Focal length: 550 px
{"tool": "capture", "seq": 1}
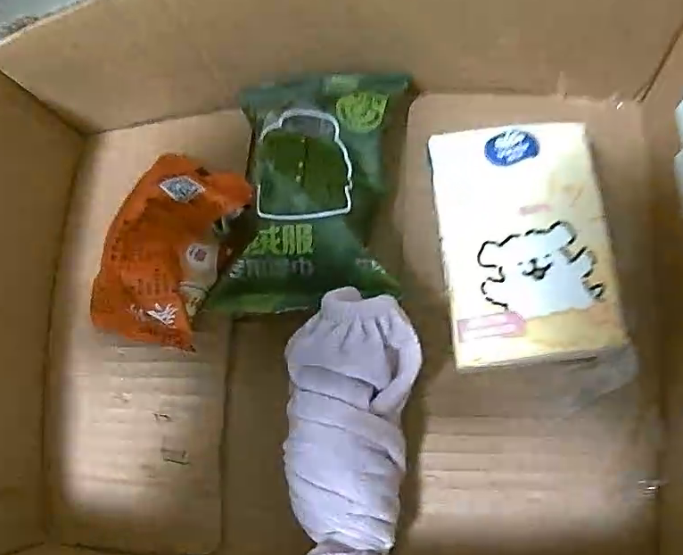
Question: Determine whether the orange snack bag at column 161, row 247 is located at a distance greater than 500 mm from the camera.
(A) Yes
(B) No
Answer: B

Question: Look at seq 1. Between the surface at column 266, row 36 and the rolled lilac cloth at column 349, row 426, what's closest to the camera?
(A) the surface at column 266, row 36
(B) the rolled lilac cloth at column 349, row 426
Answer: B

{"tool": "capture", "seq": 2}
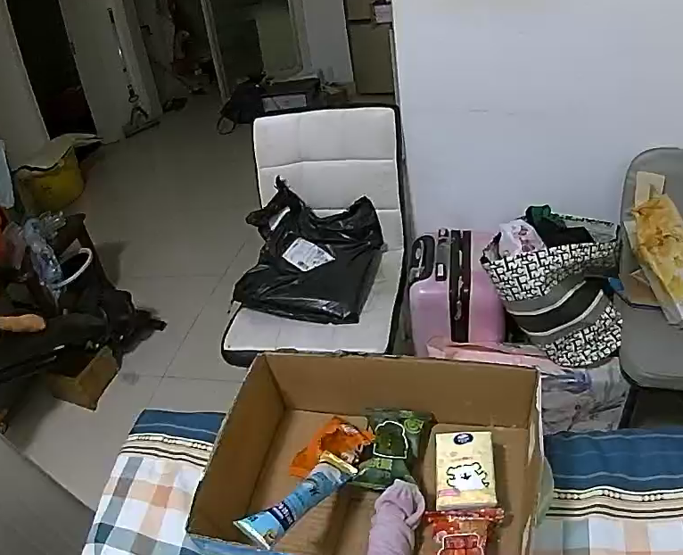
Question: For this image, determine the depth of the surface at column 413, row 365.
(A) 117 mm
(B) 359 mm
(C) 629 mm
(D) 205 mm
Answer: C

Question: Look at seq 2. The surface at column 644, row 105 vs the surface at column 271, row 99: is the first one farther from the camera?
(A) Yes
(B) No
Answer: B

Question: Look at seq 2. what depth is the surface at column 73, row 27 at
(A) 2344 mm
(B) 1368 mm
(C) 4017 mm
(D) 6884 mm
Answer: C

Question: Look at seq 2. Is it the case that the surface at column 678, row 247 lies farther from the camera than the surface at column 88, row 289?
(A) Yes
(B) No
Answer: B

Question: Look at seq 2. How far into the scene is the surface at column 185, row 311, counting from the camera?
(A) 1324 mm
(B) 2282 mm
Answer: B

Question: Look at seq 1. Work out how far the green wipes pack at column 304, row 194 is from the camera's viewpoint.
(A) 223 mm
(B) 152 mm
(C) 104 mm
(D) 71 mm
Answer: A

